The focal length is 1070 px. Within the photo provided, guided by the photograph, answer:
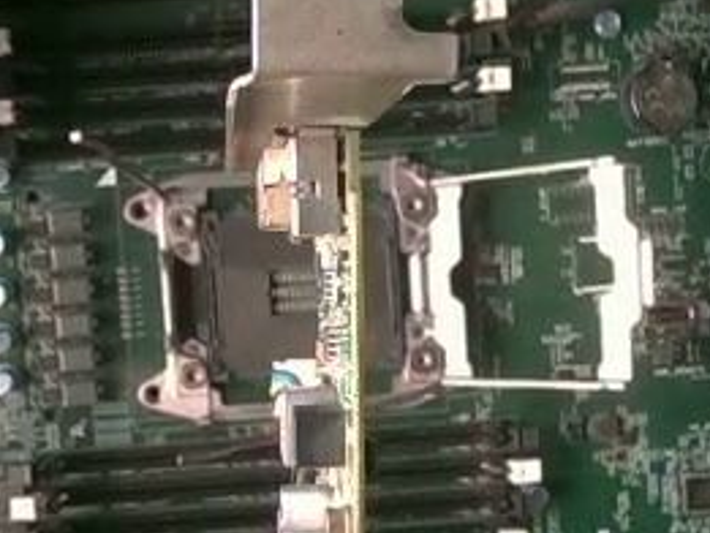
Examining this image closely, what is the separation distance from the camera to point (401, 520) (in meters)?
0.326

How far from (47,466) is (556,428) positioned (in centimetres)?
15.5

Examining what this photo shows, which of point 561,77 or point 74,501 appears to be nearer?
point 74,501

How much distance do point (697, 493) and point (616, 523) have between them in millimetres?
27

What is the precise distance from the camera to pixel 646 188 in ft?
1.117

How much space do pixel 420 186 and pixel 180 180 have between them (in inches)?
2.83

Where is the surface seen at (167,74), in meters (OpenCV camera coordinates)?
(-0.057, -0.058, 0.323)

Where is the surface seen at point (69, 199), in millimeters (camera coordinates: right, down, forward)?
(-87, -20, 320)

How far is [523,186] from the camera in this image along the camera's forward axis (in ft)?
1.102

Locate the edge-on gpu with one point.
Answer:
(325, 346)

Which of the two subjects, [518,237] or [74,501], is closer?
[74,501]

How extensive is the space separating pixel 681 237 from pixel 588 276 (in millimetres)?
31

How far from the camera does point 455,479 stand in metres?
0.328

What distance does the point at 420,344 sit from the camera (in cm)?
32.7

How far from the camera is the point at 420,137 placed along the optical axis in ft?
1.086

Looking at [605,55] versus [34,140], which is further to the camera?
[605,55]

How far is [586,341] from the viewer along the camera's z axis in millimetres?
337

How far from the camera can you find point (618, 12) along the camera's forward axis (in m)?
0.340
